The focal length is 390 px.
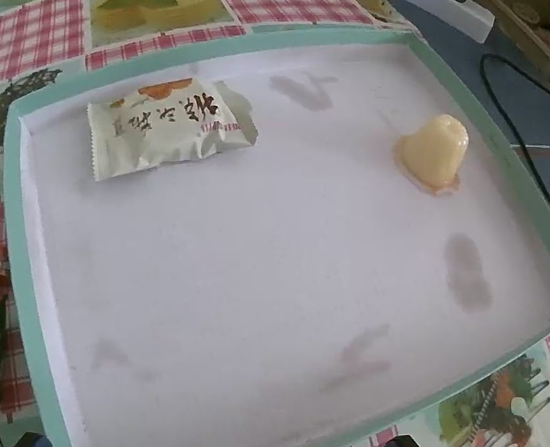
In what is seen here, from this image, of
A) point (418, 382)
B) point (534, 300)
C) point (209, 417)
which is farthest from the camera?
point (534, 300)

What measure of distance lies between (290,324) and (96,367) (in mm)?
91

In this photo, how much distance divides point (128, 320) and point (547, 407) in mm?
240

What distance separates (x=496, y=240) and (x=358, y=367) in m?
0.128

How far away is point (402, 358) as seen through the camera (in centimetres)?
17.6

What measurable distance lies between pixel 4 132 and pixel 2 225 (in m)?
0.078

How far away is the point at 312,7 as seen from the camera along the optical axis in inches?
12.62

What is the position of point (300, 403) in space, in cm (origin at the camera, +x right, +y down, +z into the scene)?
(1.3, 7.7, 15.9)

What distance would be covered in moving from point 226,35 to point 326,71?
3.13 inches

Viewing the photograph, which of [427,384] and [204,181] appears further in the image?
[204,181]

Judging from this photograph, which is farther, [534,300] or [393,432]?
[534,300]

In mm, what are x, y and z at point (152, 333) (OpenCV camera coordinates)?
(-54, 48, 164)

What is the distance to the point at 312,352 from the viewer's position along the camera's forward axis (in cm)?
17.1

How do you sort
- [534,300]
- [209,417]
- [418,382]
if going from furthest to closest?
1. [534,300]
2. [418,382]
3. [209,417]

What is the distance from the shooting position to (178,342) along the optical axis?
0.164 m

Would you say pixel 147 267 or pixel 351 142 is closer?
pixel 147 267

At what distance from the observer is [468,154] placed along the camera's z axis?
25.3cm

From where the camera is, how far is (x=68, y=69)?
249 millimetres

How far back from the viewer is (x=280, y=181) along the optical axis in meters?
0.214

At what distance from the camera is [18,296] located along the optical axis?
0.449ft

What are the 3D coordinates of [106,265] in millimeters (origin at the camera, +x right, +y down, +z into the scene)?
(-80, 18, 177)

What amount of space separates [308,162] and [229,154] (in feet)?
0.146

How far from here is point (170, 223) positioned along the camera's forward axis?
0.630ft
